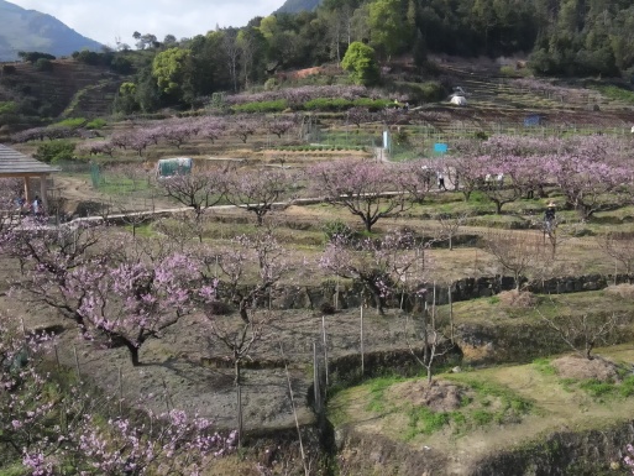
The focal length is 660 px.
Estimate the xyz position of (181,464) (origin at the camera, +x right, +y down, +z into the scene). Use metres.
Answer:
(-2.12, 3.53, 10.40)

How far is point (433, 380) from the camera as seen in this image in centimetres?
1276

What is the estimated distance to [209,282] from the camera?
17.2 metres

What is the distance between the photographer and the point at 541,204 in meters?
30.1

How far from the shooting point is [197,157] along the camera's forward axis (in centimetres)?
4880

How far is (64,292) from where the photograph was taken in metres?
17.1

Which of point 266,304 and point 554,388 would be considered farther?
point 266,304

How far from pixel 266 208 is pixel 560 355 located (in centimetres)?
1443

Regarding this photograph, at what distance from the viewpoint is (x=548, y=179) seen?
33762mm

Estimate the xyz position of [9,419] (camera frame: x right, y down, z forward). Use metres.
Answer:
(-5.57, 3.29, 12.20)

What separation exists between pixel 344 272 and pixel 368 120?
44480mm

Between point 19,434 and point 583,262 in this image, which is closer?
point 19,434

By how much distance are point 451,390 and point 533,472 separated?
2252 mm

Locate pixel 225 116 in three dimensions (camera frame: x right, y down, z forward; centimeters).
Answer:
(-885, -1175, 6447)

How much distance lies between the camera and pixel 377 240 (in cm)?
2343

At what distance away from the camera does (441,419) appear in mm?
11406

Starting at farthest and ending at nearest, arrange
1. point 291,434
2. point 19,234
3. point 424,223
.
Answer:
point 424,223 > point 19,234 > point 291,434

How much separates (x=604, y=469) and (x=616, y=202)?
70.8 ft

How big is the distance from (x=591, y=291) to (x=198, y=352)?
11.2 m

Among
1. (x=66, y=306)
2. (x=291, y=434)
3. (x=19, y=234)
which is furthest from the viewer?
(x=19, y=234)

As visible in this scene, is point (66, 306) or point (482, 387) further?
point (66, 306)

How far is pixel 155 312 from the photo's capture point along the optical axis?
15169 mm

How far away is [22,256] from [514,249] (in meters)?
15.3
